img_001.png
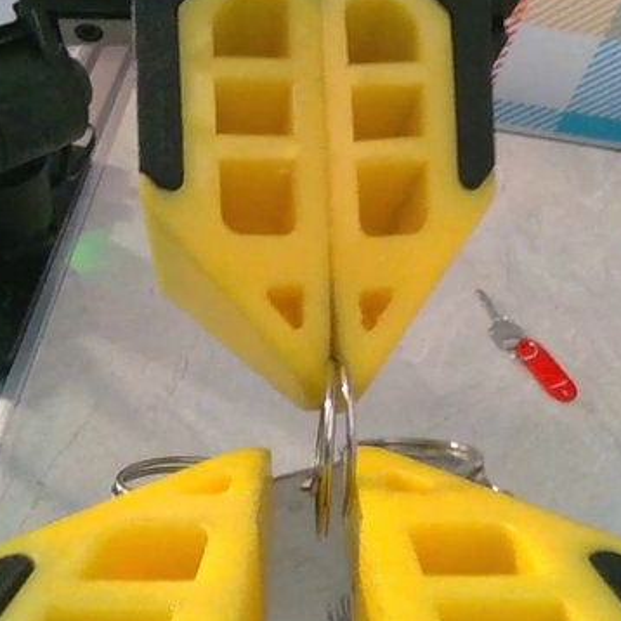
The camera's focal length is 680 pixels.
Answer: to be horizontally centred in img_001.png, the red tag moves left.
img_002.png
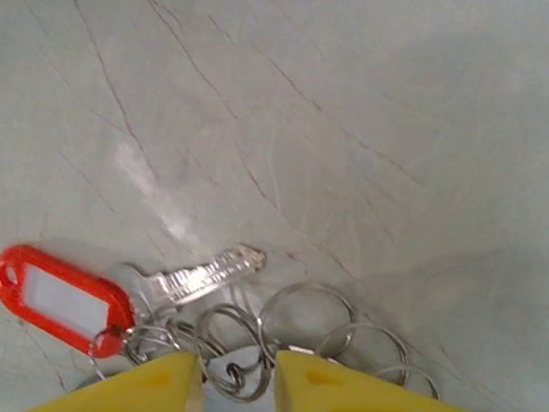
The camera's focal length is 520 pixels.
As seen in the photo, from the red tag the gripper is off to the right.
